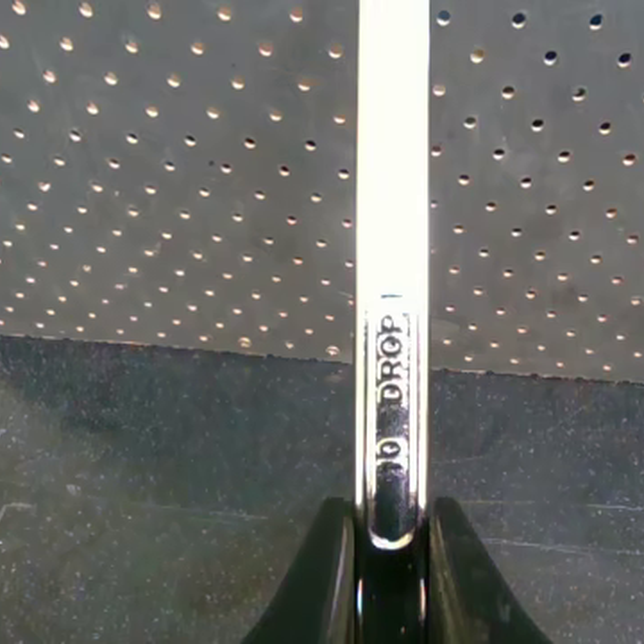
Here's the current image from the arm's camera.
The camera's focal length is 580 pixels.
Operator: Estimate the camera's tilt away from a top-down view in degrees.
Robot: 39
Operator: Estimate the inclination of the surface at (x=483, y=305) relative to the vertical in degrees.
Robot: 5
